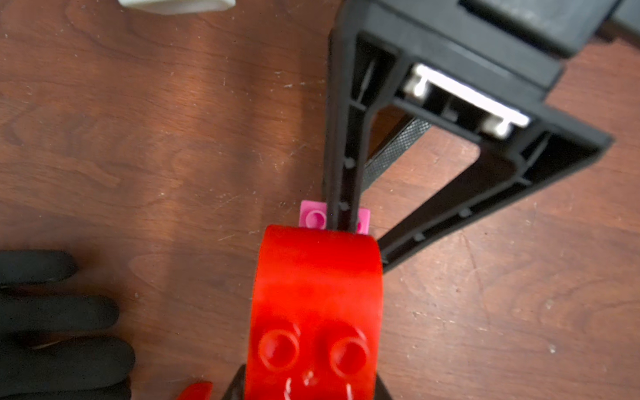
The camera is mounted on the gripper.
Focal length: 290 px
Input: Between the spot at pixel (637, 285) and the spot at pixel (340, 360), which is further from where the shot was taken? Return JSON.
Output: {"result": "spot at pixel (637, 285)"}
Input: what is distance of the spot at pixel (627, 84) to the camera
(Unit: meters) Round it. Return JSON.
Output: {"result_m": 0.17}
Input: depth from camera for the spot at pixel (33, 385)
(Unit: meters) Round it. Return JSON.
Output: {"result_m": 0.15}
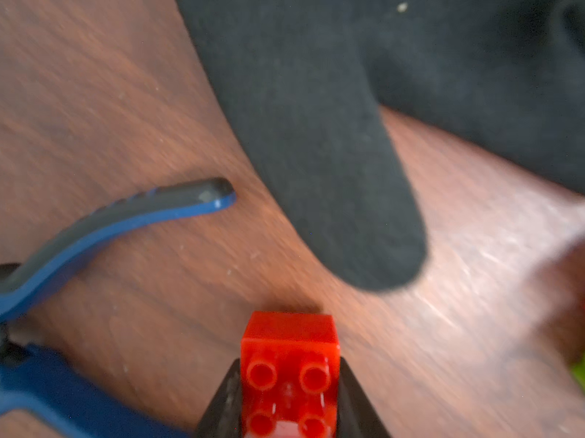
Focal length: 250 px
Input: Between the spot at pixel (140, 77) and the spot at pixel (286, 407), which is further from where the shot was taken? Return JSON.
Output: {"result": "spot at pixel (140, 77)"}
Input: what is distance of the spot at pixel (532, 71) to the camera
(Unit: meters) Round it. Return JSON.
Output: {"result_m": 0.06}
Input: depth from camera for the spot at pixel (284, 226)
(Unit: meters) Round it. Return JSON.
Output: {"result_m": 0.10}
